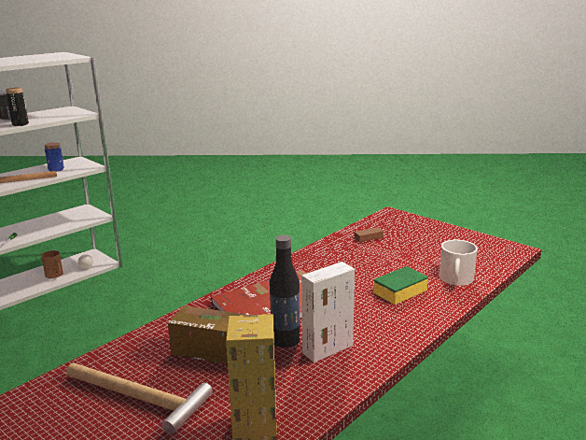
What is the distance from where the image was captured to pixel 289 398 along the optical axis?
3.617 ft

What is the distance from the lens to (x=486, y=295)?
4.691ft

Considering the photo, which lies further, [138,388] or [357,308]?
[357,308]

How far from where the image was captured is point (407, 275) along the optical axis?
4.763ft

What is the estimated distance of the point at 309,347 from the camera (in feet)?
3.939

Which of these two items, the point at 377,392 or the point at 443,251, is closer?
the point at 377,392

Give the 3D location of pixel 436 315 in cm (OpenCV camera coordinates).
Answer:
(32.0, 21.3, 135.2)

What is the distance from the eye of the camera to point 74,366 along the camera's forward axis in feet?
3.831

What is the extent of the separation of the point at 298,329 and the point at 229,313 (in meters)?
0.144

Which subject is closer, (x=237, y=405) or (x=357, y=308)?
(x=237, y=405)

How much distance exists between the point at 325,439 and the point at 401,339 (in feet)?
1.054

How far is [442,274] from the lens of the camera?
149.5 cm

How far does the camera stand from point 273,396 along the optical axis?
3.177 ft

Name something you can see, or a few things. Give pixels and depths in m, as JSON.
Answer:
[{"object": "block", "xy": [369, 234], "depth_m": 1.726}, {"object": "box", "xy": [327, 310], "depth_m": 1.177}, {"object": "sponge", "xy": [400, 285], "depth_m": 1.405}, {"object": "bottle", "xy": [285, 296], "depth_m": 1.206}]

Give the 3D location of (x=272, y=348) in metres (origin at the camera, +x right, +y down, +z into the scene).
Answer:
(-0.030, 0.196, 0.935)

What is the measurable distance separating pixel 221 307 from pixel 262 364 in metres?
0.448

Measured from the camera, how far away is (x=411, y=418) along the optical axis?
1.925 m

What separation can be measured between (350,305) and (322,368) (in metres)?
0.133
